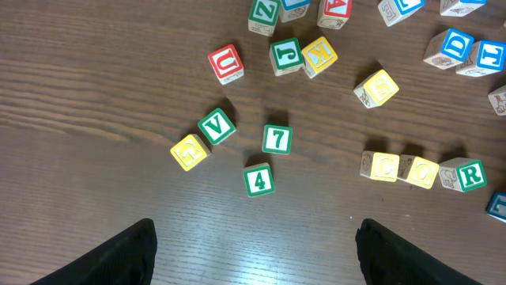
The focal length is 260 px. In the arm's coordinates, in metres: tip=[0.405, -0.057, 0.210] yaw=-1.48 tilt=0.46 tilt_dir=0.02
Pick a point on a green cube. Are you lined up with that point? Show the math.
Green cube: pixel (217, 127)
Going straight down, the gripper lands at: (247, 174)
Gap right in the picture ≈ -0.033 m
Gap up in the picture ≈ 0.051 m
Picture right, in the arm's axes = (cos(yaw), sin(yaw)) = (cos(-1.48), sin(-1.48)) = (0.091, -0.996)
Picture up, in the arm's axes = (-sin(yaw), cos(yaw)) = (0.996, 0.091)
Move = gap right × picture right + gap up × picture up = -0.033 × (0.091, -0.996) + 0.051 × (0.996, 0.091) = (0.048, 0.038) m
Goal = tip + move = (0.405, -0.057) + (0.048, 0.038) = (0.453, -0.019) m
Length of the move = √(0.048² + 0.038²) = 0.061 m
Lined up (within 0.02 m)? 0.061 ≥ 0.02, so no
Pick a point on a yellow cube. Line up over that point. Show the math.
Yellow cube: pixel (190, 151)
Going straight down, the gripper lands at: (247, 174)
Gap right in the picture ≈ -0.062 m
Gap up in the picture ≈ 0.025 m
Picture right, in the arm's axes = (cos(yaw), sin(yaw)) = (cos(-1.48), sin(-1.48)) = (0.091, -0.996)
Picture up, in the arm's axes = (-sin(yaw), cos(yaw)) = (0.996, 0.091)
Move = gap right × picture right + gap up × picture up = -0.062 × (0.091, -0.996) + 0.025 × (0.996, 0.091) = (0.019, 0.064) m
Goal = tip + move = (0.405, -0.057) + (0.019, 0.064) = (0.424, 0.007) m
Length of the move = √(0.019² + 0.064²) = 0.067 m
Lined up to begin with (within 0.02 m)? 0.067 ≥ 0.02, so no
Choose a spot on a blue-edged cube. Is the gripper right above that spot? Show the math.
Blue-edged cube: pixel (484, 63)
Going straight down, the gripper lands at: (247, 174)
Gap right in the picture ≈ 0.261 m
Gap up in the picture ≈ 0.124 m
Picture right, in the arm's axes = (cos(yaw), sin(yaw)) = (cos(-1.48), sin(-1.48)) = (0.091, -0.996)
Picture up, in the arm's axes = (-sin(yaw), cos(yaw)) = (0.996, 0.091)
Move = gap right × picture right + gap up × picture up = 0.261 × (0.091, -0.996) + 0.124 × (0.996, 0.091) = (0.147, -0.249) m
Goal = tip + move = (0.405, -0.057) + (0.147, -0.249) = (0.552, -0.306) m
Length of the move = √(0.147² + (-0.249)²) = 0.289 m
Lined up (within 0.02 m)? 0.289 ≥ 0.02, so no
